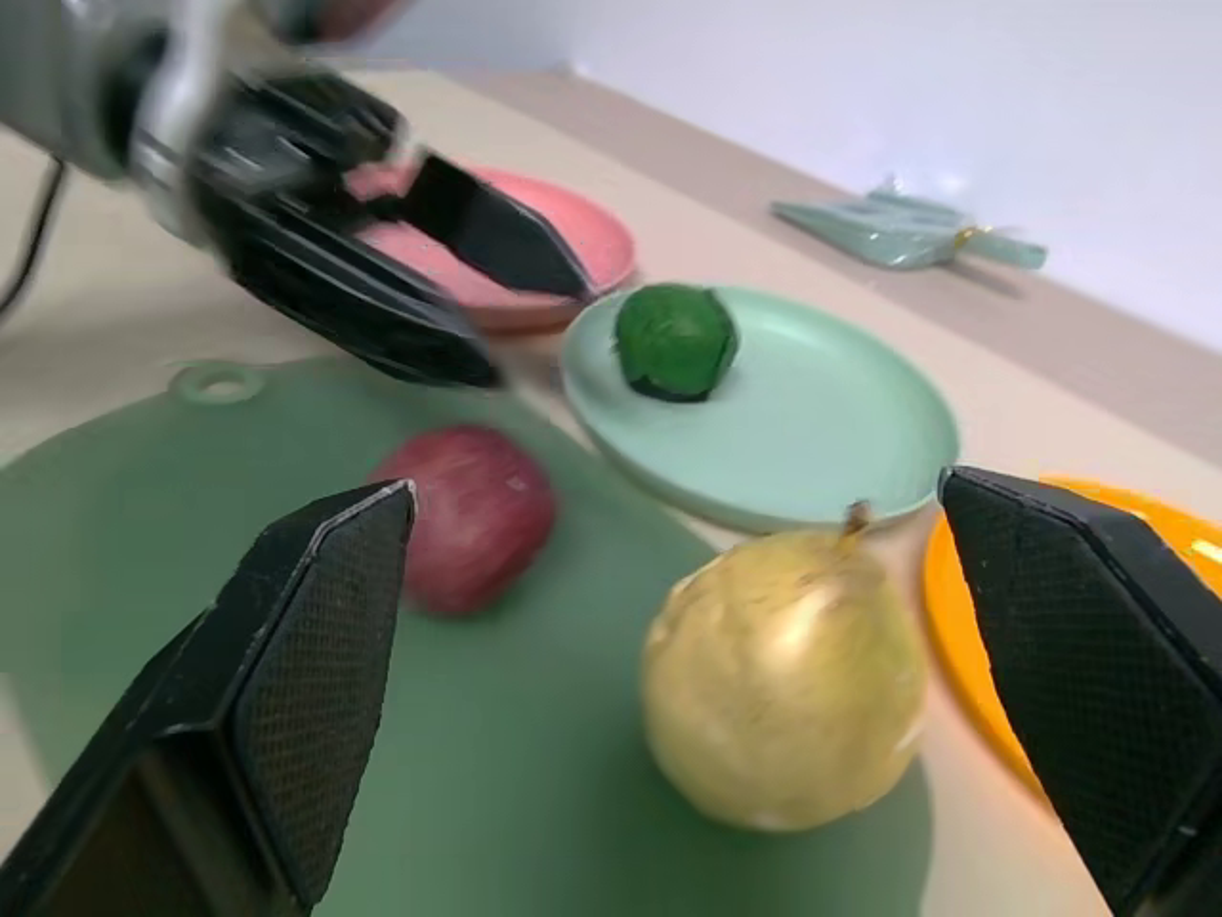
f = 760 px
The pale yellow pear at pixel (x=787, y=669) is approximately 7 centimetres in width.
